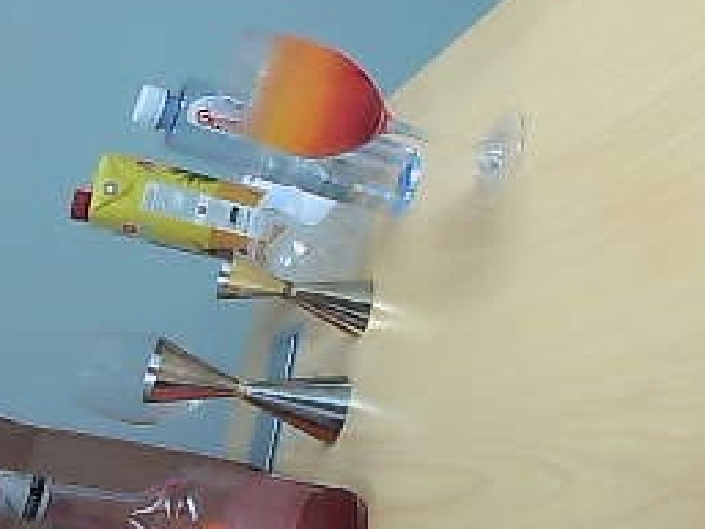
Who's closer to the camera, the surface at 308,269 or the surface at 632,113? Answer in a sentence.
Of the surface at 308,269 and the surface at 632,113, the one in front from the camera's view is the surface at 632,113.
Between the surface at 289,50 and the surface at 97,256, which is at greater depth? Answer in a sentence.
Out of the surface at 289,50 and the surface at 97,256, the one further from the camera is the surface at 97,256.
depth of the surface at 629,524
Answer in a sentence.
The estimated depth of the surface at 629,524 from the camera is 60.8 cm.
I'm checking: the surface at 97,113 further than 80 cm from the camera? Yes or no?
Yes
